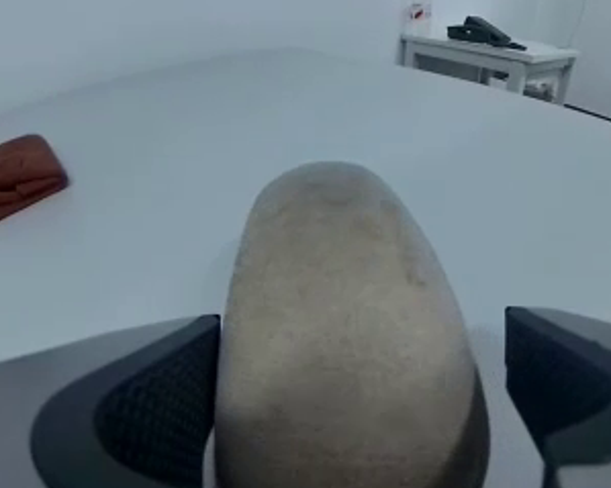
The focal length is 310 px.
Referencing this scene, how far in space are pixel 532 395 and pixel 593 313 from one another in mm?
107

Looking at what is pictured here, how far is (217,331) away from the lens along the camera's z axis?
0.304ft

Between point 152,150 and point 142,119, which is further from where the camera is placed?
point 142,119

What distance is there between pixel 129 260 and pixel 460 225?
8.80 inches

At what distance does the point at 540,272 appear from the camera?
15.4cm

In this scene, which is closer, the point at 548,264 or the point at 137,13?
the point at 548,264

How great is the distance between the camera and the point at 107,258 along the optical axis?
0.207 metres

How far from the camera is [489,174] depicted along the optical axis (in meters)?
0.234

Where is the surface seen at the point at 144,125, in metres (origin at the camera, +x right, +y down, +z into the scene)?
(-0.225, -0.149, 0.391)

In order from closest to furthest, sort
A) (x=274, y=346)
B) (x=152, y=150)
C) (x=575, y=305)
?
(x=274, y=346) < (x=575, y=305) < (x=152, y=150)

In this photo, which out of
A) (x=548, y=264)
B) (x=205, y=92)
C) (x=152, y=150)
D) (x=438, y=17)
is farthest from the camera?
(x=438, y=17)

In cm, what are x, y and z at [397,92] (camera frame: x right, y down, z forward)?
(13.8, -23.4, 42.3)

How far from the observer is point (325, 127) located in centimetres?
33.7

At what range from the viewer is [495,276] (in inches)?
6.25

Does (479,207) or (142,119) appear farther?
(142,119)

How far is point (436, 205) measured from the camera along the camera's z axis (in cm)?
21.2

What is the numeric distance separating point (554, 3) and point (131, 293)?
284.0 centimetres

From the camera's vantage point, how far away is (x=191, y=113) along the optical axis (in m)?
0.410

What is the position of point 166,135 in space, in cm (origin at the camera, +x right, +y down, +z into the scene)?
(-17.3, -12.4, 35.7)

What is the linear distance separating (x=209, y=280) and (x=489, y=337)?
0.151 metres

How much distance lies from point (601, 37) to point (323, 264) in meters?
3.124

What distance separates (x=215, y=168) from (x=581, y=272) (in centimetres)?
30.1

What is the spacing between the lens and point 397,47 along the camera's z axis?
1.027 m
